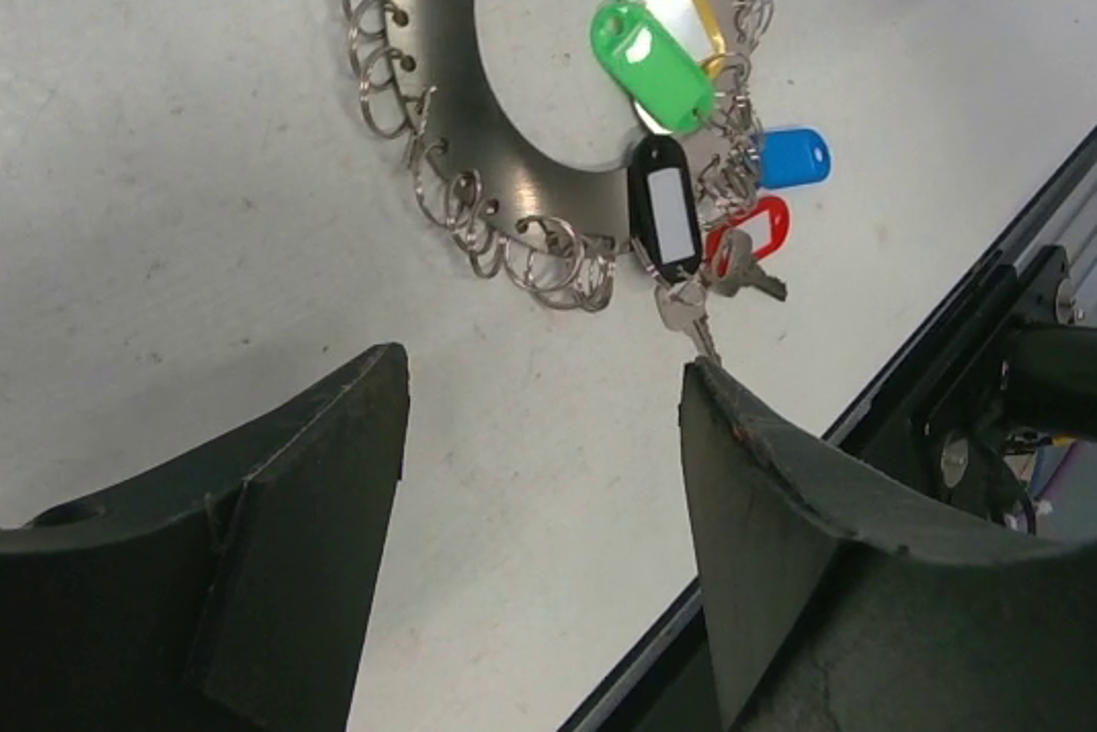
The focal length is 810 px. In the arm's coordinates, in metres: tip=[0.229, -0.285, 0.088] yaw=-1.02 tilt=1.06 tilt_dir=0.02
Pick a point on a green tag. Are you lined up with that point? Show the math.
Green tag: at (634, 46)
Going straight down, the gripper lands at: (354, 333)
Offset right in the image ≈ 0.091 m
Offset up in the image ≈ 0.086 m
Image right, in the arm's axes = (cos(yaw), sin(yaw)) = (cos(-1.02), sin(-1.02)) = (0.523, -0.852)
Image up, in the arm's axes = (-sin(yaw), cos(yaw)) = (0.852, 0.523)
Move = offset right · image right + offset up · image up = 0.091 · (0.523, -0.852) + 0.086 · (0.852, 0.523) = (0.121, -0.033) m
Goal = tip + move = (0.229, -0.285) + (0.121, -0.033) = (0.350, -0.318) m
Length of the move = √(0.121² + (-0.033)²) = 0.125 m
Lined up (within 0.02 m)? 0.125 ≥ 0.02, so no
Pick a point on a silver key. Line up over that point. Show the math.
Silver key: at (683, 308)
Going straight down, the gripper lands at: (354, 333)
Offset right in the image ≈ 0.125 m
Offset up in the image ≈ 0.002 m
Image right, in the arm's axes = (cos(yaw), sin(yaw)) = (cos(-1.02), sin(-1.02)) = (0.523, -0.852)
Image up, in the arm's axes = (-sin(yaw), cos(yaw)) = (0.852, 0.523)
Move = offset right · image right + offset up · image up = 0.125 · (0.523, -0.852) + 0.002 · (0.852, 0.523) = (0.067, -0.105) m
Goal = tip + move = (0.229, -0.285) + (0.067, -0.105) = (0.296, -0.390) m
Length of the move = √(0.067² + (-0.105)²) = 0.125 m
Lined up already (within 0.02 m)? 0.125 ≥ 0.02, so no
